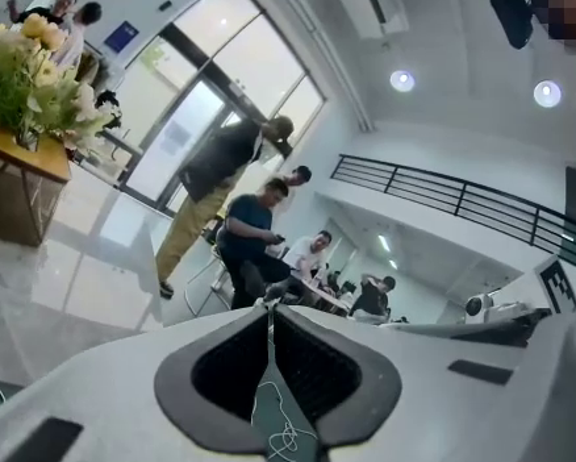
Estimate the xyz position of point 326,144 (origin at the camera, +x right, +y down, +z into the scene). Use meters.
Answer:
(1.009, -2.159, 4.699)

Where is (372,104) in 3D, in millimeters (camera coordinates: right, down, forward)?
(2355, -3305, 4557)

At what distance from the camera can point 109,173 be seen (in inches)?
91.33

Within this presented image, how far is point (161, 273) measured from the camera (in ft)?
3.986

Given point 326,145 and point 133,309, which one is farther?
point 326,145

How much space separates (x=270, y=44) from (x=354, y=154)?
333.6 cm

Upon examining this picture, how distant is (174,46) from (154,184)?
7.904 ft

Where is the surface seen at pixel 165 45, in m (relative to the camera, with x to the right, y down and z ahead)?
(-1.914, -2.937, 2.007)

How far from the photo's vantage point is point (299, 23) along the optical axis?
9.285ft

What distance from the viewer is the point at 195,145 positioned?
3111 millimetres

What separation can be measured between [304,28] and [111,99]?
394.7 cm

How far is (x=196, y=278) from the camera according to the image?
6.741 feet

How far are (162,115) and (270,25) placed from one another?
2939mm

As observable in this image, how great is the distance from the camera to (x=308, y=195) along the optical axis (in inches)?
194.39

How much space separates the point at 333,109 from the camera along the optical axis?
14.514ft

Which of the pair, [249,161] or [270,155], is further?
[270,155]

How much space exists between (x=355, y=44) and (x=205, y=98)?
11.482 feet

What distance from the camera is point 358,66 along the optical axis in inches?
147.31

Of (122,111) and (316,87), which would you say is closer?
(122,111)

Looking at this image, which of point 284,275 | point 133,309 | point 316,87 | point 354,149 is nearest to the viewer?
point 133,309

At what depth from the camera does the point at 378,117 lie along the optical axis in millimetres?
4858

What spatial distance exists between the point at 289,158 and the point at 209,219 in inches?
129.25

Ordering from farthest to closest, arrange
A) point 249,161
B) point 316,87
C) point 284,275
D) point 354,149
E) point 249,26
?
point 354,149
point 316,87
point 249,26
point 284,275
point 249,161
